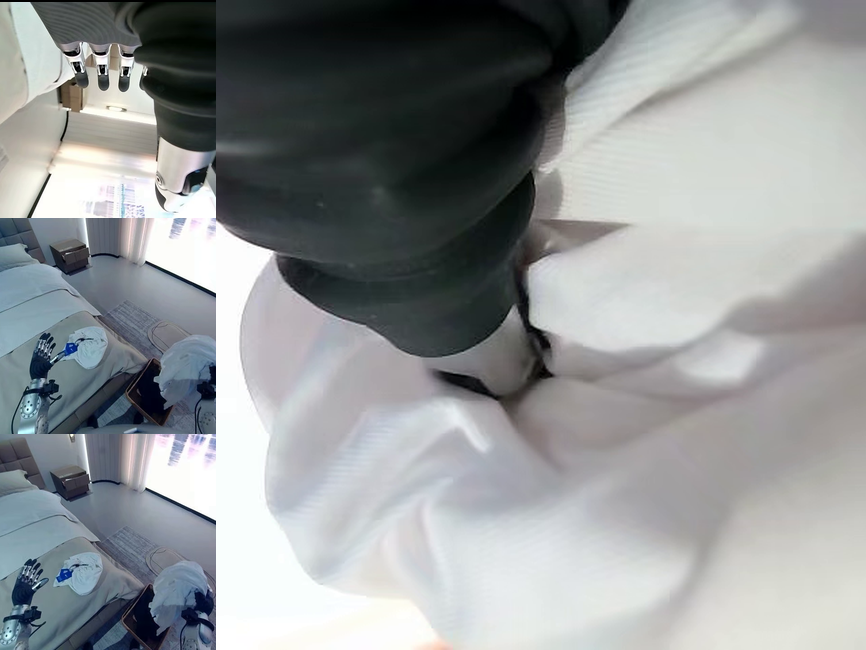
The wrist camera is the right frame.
Is the surface at <778, 134> less than 3 cm from the camera? Answer yes or no. Answer: No
Is the surface at <847, 401> less than 20 cm from the camera? Answer yes or no. Answer: Yes
Is the surface at <311, 249> less than 10 cm from the camera? Answer yes or no. Answer: Yes
Is the surface at <332, 281> less than 3 cm from the camera? Answer yes or no. Answer: No
Is the surface at <468, 546> less than 2.9 cm from the camera? Answer yes or no. Answer: No
Is the surface at <641, 51> less than 10 cm from the camera? Answer yes or no. Answer: Yes
